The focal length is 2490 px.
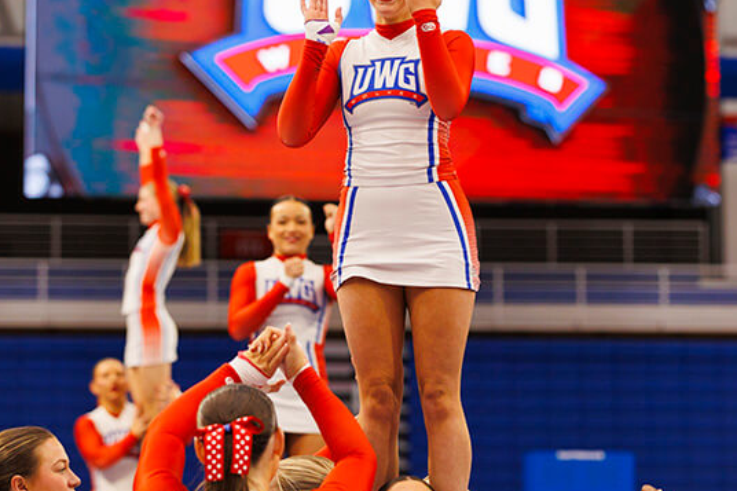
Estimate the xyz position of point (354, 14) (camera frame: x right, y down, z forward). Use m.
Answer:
(-0.13, -2.02, 21.75)

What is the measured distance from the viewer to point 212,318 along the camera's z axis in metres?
25.5

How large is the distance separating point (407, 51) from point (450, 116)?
10.4 inches

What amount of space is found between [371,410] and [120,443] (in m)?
8.12

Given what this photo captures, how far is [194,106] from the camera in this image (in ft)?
71.6

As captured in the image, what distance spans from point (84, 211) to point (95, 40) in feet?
31.3

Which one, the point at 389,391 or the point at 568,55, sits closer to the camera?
the point at 389,391

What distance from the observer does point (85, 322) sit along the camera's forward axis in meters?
25.3

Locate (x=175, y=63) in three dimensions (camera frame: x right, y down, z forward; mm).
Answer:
(-1704, -1601, 21954)

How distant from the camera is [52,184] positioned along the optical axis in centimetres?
2127

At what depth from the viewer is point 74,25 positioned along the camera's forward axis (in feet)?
72.0

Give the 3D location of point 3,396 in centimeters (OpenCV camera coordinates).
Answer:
(-361, 150, 2469)

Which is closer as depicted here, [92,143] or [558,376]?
[92,143]

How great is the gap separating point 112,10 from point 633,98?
4795 mm

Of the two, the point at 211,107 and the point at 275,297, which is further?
the point at 211,107

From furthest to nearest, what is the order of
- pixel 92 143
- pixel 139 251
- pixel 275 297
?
pixel 92 143 → pixel 139 251 → pixel 275 297

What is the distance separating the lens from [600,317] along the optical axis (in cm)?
2597

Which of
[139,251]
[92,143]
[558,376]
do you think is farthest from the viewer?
[558,376]

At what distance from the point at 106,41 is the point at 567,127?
418 centimetres

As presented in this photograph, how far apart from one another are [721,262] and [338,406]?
24.7 metres

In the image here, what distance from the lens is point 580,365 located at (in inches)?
1008

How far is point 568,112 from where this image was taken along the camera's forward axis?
73.6ft

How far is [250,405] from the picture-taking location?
5.12 m
